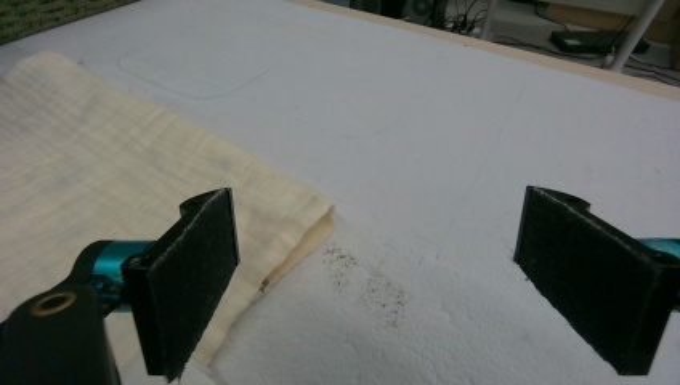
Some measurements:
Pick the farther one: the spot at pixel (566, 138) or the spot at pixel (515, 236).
The spot at pixel (566, 138).

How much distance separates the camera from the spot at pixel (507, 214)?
8.0 inches.

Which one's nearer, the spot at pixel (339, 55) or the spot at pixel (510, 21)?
The spot at pixel (339, 55).

